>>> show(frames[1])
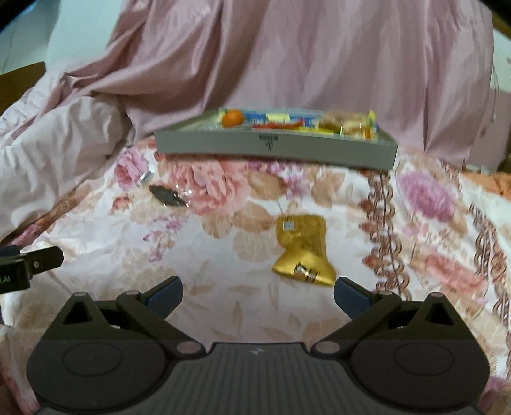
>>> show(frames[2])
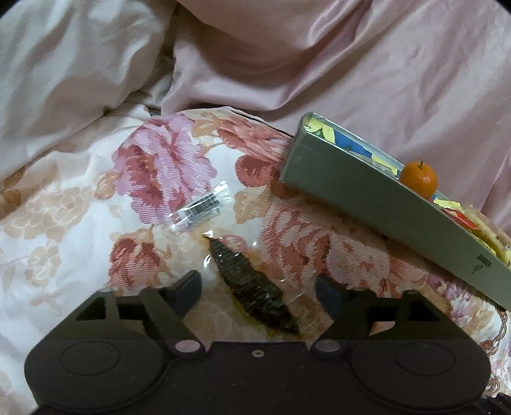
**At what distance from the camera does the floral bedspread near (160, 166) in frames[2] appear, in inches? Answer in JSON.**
{"estimate_in": 6.8}

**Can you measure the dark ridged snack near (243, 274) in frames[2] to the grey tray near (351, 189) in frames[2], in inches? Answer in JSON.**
{"estimate_in": 3.4}

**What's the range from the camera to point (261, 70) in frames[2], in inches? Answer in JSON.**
{"estimate_in": 11.8}

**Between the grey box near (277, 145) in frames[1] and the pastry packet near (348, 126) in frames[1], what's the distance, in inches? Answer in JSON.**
{"estimate_in": 4.0}

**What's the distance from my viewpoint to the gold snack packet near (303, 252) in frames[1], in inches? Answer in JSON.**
{"estimate_in": 9.2}

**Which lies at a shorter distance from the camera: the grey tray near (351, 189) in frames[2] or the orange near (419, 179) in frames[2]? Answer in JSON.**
{"estimate": "grey tray"}

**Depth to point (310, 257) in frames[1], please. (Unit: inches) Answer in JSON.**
{"estimate_in": 9.0}

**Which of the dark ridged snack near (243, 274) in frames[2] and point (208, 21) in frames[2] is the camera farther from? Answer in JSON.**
{"estimate": "point (208, 21) in frames[2]"}

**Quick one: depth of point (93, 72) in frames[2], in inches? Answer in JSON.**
{"estimate_in": 5.6}

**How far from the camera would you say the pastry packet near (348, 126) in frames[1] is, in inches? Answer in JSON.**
{"estimate_in": 11.2}

